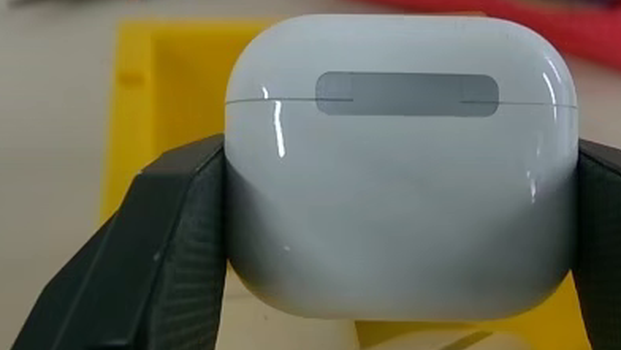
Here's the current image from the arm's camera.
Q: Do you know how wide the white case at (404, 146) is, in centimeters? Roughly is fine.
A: 5 centimeters.
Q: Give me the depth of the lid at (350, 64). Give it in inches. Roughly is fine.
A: 3 inches.
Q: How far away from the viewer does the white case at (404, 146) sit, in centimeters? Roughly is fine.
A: 9 centimeters.
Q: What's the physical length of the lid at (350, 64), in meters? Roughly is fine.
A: 0.05 meters.
